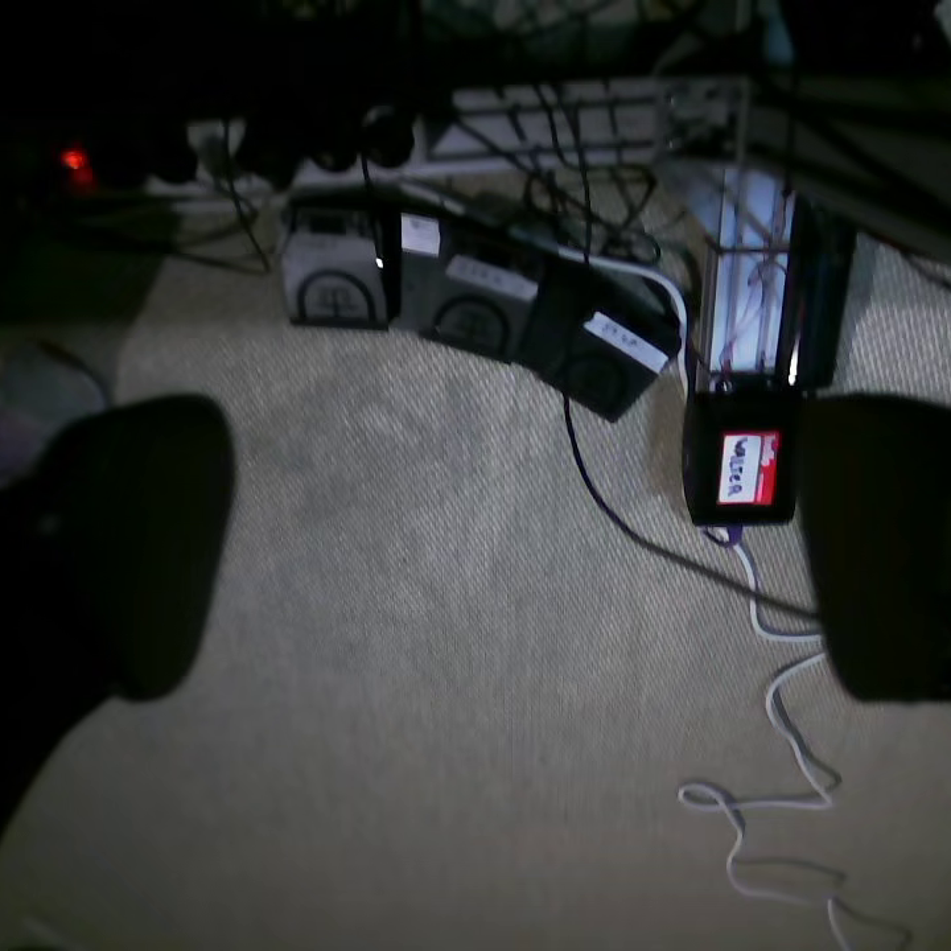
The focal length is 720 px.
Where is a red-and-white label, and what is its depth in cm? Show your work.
Pixel: (746, 447)
Opposite edges: (745, 504), (750, 433)
Apparent size = sqrt((750 - 745)^2 + (504 - 433)^2) = 71 px
Physical size ≈ 6.7 cm
Distance = focal length * physical size / apparent size = 720 * 6.7 / 71 = 67.9 cm
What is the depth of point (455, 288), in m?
0.624
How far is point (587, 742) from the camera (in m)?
1.005
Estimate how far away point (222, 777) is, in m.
1.074
